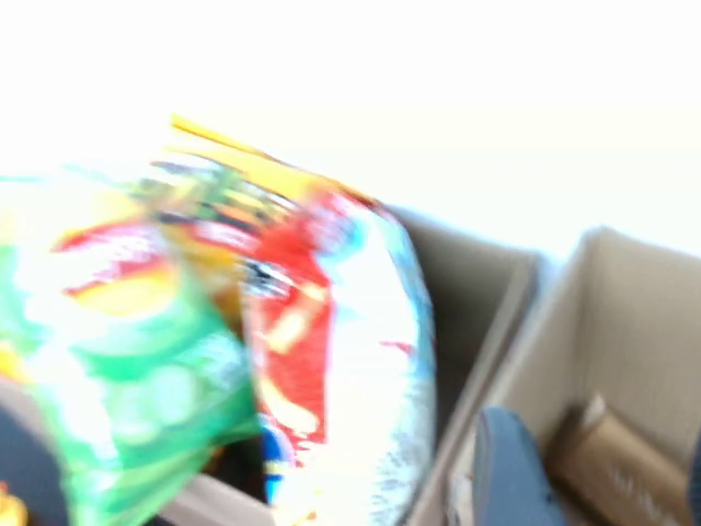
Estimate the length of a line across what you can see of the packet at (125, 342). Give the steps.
True span ≈ 19.1 cm
Edges: (65, 169), (177, 491)
Span in the image = √((177 − 65)² + (491 − 169)²) = 341 px
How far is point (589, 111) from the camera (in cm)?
37.6
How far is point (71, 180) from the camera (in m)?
0.375
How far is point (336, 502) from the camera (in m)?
0.324
